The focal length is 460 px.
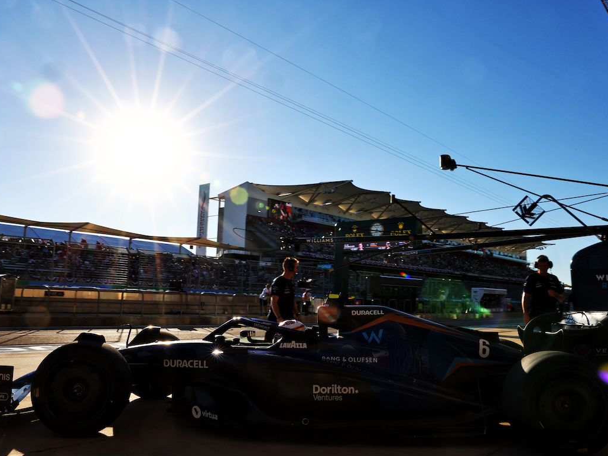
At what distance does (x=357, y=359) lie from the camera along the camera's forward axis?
4121 millimetres

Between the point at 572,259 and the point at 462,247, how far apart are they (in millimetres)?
9841

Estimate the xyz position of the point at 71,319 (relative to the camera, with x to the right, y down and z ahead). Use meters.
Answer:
(-7.66, 3.01, 15.10)

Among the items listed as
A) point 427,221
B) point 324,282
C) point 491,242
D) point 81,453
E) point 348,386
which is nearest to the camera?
point 81,453

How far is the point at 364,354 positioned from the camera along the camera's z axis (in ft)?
13.6

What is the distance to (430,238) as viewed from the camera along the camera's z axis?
18.2m

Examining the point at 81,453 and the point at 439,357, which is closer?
the point at 81,453

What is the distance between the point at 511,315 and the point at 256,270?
32.1 metres

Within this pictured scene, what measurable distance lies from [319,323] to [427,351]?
1.03 metres

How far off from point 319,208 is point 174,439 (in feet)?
168

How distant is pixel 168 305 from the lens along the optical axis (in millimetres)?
18554

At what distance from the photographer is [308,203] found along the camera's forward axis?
52.8 metres

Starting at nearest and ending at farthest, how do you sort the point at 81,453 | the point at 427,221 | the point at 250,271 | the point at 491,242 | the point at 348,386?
1. the point at 81,453
2. the point at 348,386
3. the point at 491,242
4. the point at 250,271
5. the point at 427,221

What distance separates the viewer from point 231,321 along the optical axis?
4868mm

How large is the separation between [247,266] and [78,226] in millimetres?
8196

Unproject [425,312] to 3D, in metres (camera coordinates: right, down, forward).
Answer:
(9.63, 6.69, 36.34)

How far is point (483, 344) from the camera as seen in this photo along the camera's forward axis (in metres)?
4.32

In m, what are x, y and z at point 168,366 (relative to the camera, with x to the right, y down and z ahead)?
(-1.24, 1.27, 4.20)

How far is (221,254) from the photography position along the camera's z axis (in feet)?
159

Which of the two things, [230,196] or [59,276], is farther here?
[230,196]

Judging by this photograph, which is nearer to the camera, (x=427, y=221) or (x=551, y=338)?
(x=551, y=338)

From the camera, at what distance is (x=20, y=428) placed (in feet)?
12.5

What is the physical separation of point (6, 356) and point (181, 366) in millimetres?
5254
